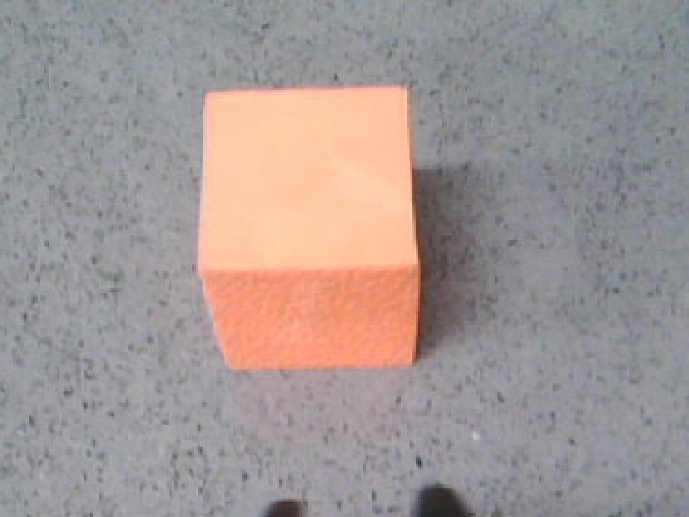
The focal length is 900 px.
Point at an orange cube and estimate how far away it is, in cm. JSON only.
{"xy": [308, 217], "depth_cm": 24.2}
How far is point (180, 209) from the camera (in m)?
0.318
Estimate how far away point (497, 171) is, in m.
0.326
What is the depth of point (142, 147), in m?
0.333
